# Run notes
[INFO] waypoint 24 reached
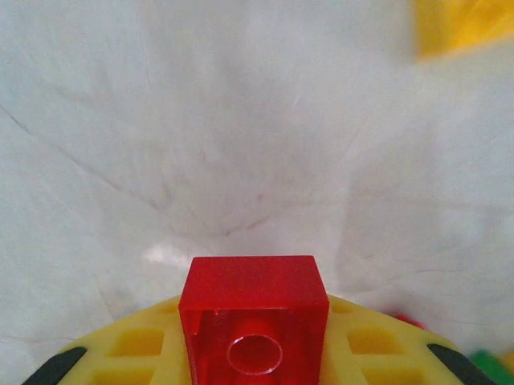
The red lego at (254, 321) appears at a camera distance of 6.5 centimetres.
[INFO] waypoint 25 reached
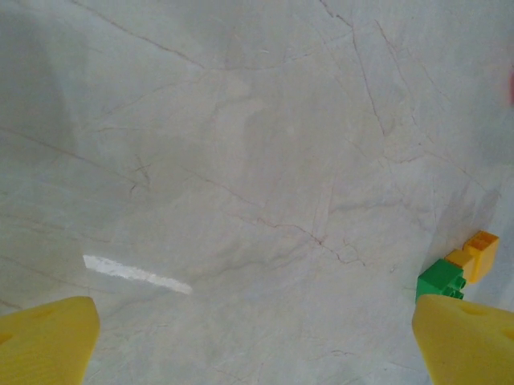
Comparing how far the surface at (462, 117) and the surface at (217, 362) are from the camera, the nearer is the surface at (217, 362).
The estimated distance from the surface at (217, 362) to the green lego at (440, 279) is 19.0 centimetres.
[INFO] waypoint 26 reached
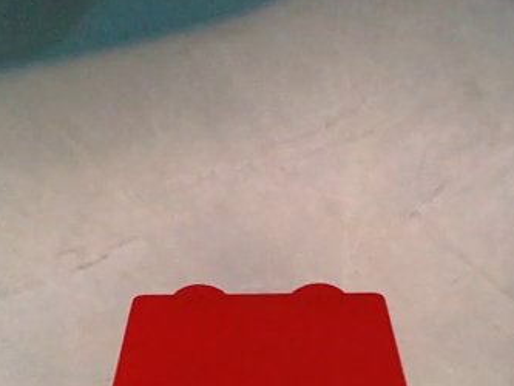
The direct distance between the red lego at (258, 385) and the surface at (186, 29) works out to 11.3 centimetres.
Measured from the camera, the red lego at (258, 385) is 6.6 centimetres away.
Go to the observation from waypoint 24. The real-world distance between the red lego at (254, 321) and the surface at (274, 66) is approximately 8.0 centimetres.
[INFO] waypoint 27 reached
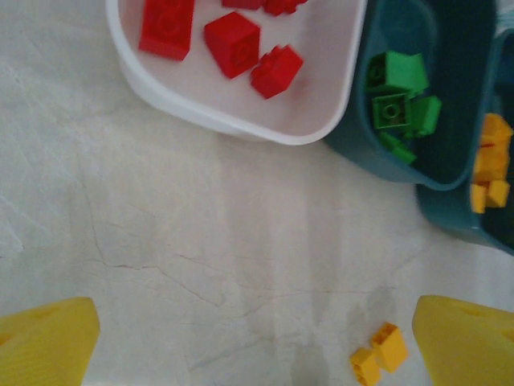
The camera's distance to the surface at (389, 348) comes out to 32.4 centimetres.
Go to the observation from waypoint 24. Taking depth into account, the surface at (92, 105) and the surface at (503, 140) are 14.7 centimetres apart.
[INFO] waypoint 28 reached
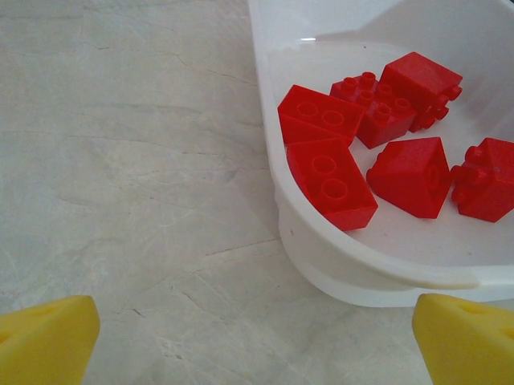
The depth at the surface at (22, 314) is 7.7 centimetres.
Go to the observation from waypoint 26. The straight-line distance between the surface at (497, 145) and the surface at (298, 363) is 11.1 centimetres.
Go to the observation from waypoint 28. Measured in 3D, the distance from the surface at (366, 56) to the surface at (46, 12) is 30.2 centimetres.
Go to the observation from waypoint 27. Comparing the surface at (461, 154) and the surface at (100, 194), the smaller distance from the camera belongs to the surface at (100, 194).
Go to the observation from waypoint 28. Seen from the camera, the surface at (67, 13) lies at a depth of 29.9 centimetres.
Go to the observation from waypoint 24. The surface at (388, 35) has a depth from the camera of 10.4 centimetres.
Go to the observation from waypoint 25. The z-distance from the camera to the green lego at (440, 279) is 24.6 centimetres.
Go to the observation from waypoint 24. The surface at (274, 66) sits 10.5 centimetres from the camera.
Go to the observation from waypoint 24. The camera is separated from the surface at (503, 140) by 11.4 centimetres.
